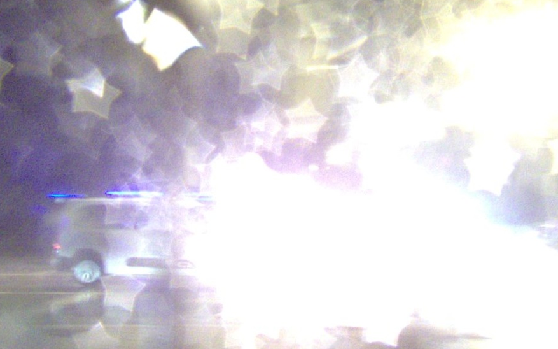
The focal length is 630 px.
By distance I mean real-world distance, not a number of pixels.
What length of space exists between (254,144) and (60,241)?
20.7m

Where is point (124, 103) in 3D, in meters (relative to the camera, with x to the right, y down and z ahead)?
(-1.01, -0.45, 4.24)

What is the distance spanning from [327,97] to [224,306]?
5.30m

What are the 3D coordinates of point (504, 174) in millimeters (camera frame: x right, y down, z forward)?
(21201, 5, 58902)

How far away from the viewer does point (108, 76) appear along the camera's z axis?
4298mm

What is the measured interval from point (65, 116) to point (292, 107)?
1588 inches

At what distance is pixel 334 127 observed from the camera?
247 inches

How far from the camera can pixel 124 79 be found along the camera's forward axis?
4.36 m

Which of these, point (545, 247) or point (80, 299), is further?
point (545, 247)

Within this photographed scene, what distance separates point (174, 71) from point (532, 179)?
1989 inches

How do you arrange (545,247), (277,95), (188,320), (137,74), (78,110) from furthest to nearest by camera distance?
(78,110)
(545,247)
(188,320)
(277,95)
(137,74)

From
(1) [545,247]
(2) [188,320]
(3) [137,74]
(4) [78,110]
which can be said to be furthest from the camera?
(4) [78,110]

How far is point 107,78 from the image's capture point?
4347mm

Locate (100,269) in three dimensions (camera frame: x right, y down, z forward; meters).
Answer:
(-3.67, 1.92, 13.15)

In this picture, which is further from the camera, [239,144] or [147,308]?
[239,144]

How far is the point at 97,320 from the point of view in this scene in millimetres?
13008

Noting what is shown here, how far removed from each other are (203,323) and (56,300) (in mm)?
3096

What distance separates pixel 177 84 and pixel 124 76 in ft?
1.42

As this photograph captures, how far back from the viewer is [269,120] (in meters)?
6.21

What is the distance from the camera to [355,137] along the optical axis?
33830mm

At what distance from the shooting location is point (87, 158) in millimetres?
43390

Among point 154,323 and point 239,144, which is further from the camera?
point 239,144

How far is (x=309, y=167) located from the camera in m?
6.16
